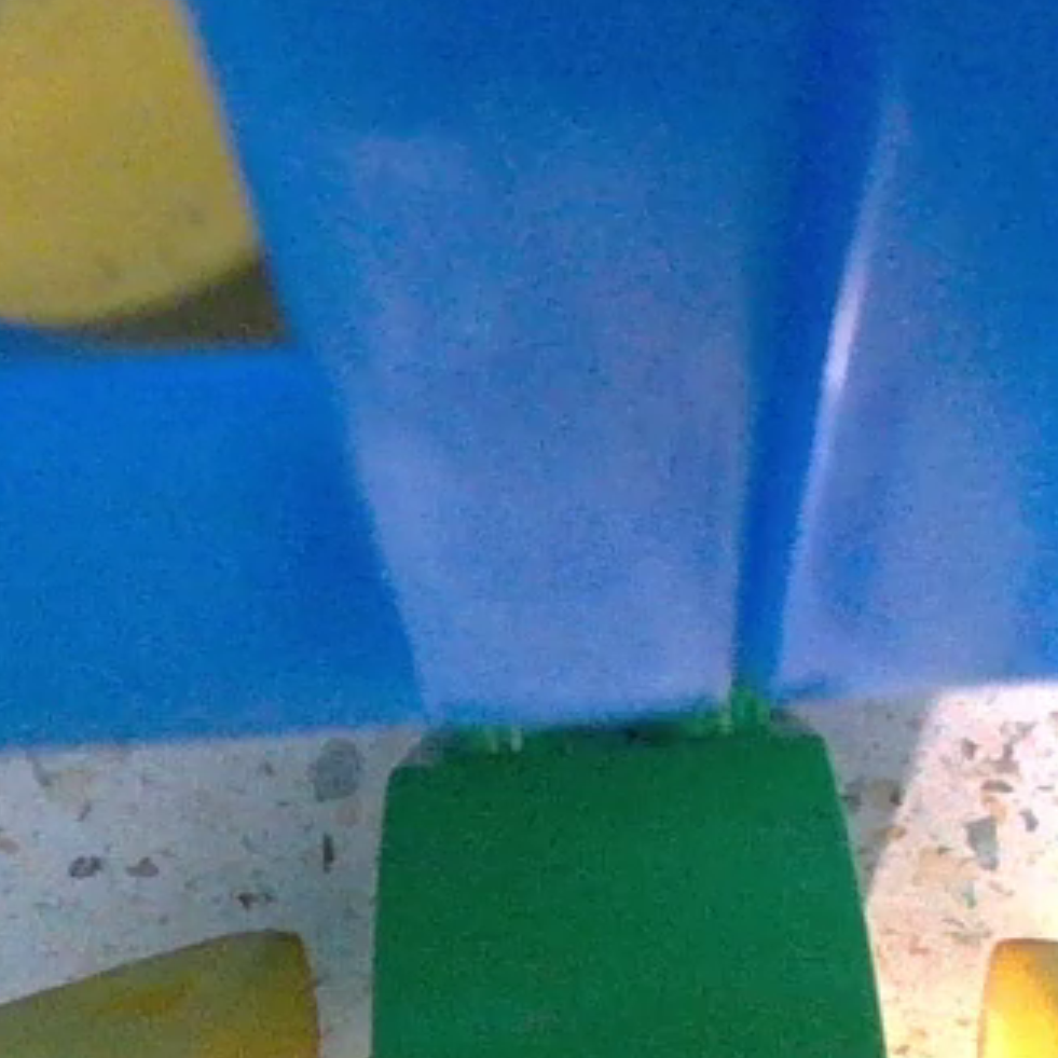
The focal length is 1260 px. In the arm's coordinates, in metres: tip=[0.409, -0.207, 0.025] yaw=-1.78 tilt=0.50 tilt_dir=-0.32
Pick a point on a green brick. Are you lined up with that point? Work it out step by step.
Green brick: pixel (635, 1014)
Spot straight below the gripper: (644, 1004)
Offset right in the picture ≈ -0.002 m
Offset up in the picture ≈ 0.005 m
Picture right, in the arm's axes = (cos(yaw), sin(yaw)) = (cos(-1.78), sin(-1.78)) = (-0.208, -0.978)
Picture up, in the arm's axes = (-sin(yaw), cos(yaw)) = (0.978, -0.208)
Move = offset right × picture right + offset up × picture up = -0.002 × (-0.208, -0.978) + 0.005 × (0.978, -0.208) = (0.005, 0.001) m
Goal = tip + move = (0.409, -0.207) + (0.005, 0.001) = (0.414, -0.206) m
Length of the move = √(0.005² + 0.001²) = 0.005 m
Lined up (within 0.02 m)? 0.005 < 0.02, so yes
